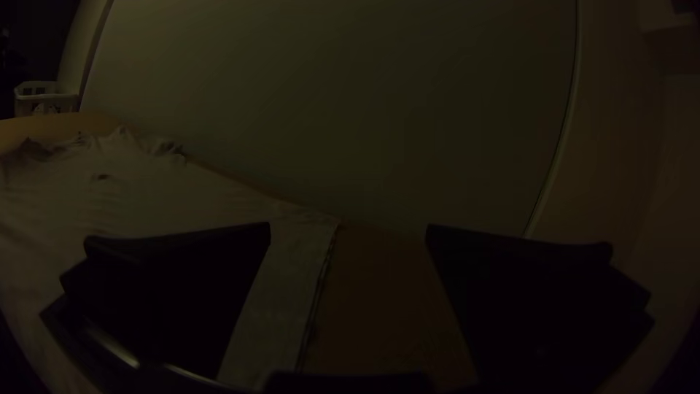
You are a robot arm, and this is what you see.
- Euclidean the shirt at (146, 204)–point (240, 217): 0.166 metres
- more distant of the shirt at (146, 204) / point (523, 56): Point (523, 56)
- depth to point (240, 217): 0.387 metres
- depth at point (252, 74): 0.549 metres
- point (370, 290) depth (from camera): 0.322 metres
